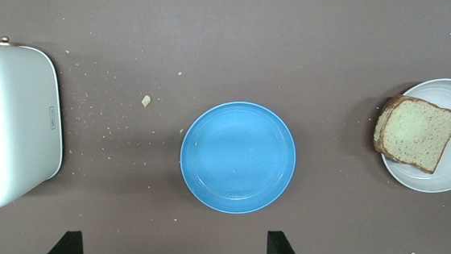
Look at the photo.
Prompt: How far apart are the jaw tips and the blue plate seen at (x=238, y=147) (centimeters)? Format: JSON
Response: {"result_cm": 39.7}

